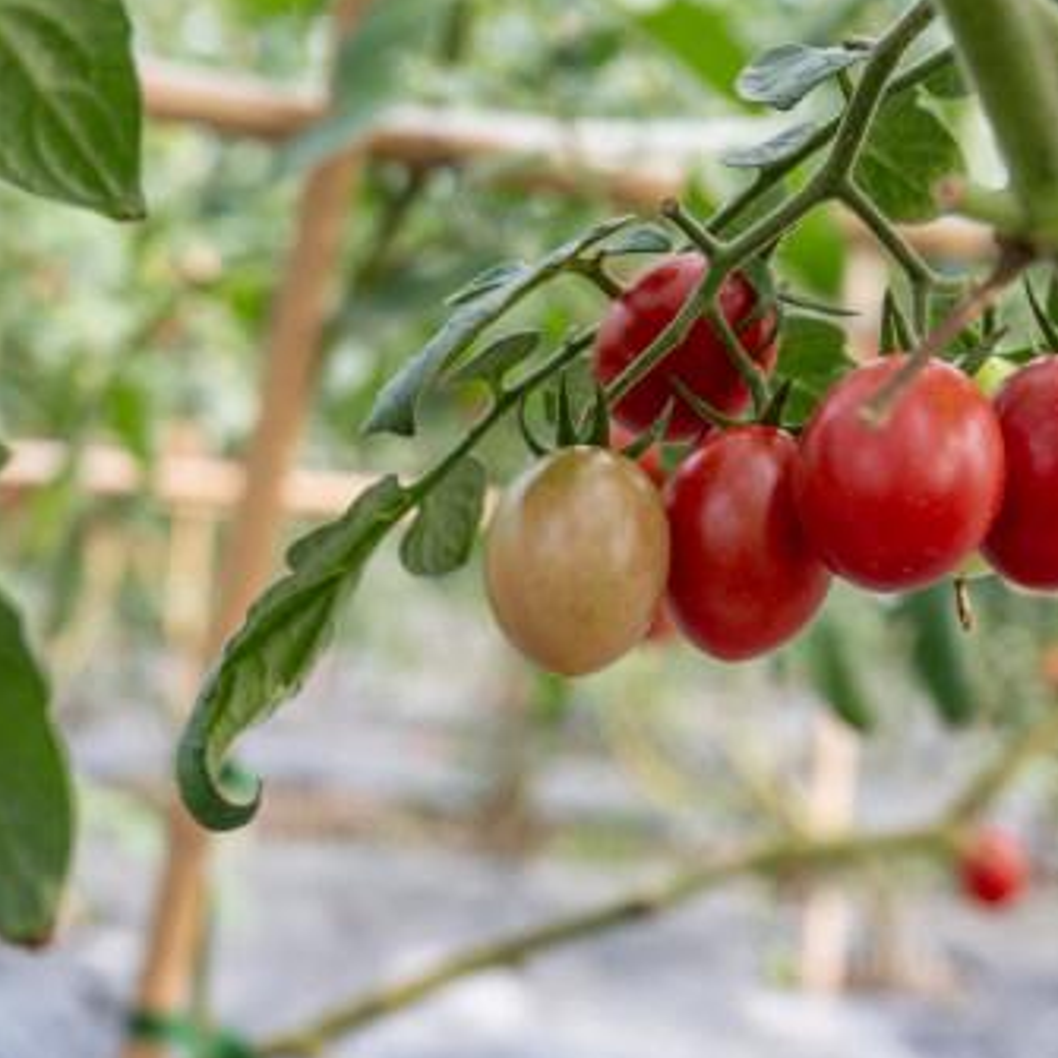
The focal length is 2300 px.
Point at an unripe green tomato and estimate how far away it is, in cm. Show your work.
Location: (576, 560)
Edge pixels: (560, 674), (595, 450)
Apparent size = √((595 − 560)² + (674 − 450)²) = 227 px
Actual size ≈ 2.9 cm
Distance from the camera = focal length × actual size ÷ apparent size = 2300 × 2.9 ÷ 227 = 29.4 cm
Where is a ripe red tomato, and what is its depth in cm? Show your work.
Location: (740, 547)
Edge pixels: (734, 427), (743, 658)
Apparent size = √((743 − 734)² + (658 − 427)²) = 231 px
Actual size ≈ 2.9 cm
Distance from the camera = focal length × actual size ÷ apparent size = 2300 × 2.9 ÷ 231 = 28.9 cm
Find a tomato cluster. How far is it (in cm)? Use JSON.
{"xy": [806, 491], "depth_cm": 27.7}
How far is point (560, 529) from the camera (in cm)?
29.0
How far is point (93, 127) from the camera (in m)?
0.325
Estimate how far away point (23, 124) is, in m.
0.327
